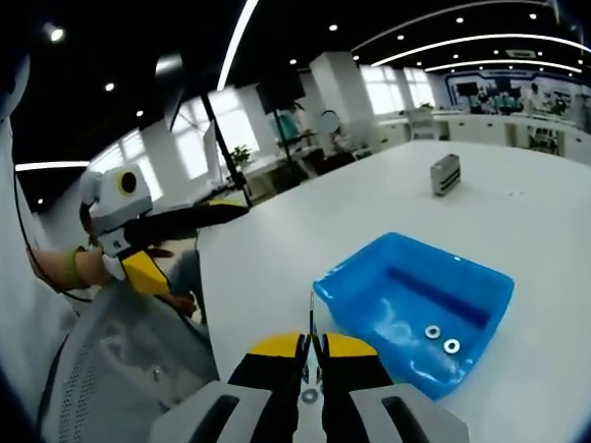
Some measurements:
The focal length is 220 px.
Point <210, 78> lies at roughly 3.26 metres from the camera.
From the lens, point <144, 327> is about 0.19 metres away.
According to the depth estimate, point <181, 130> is 3.62 metres from the camera.
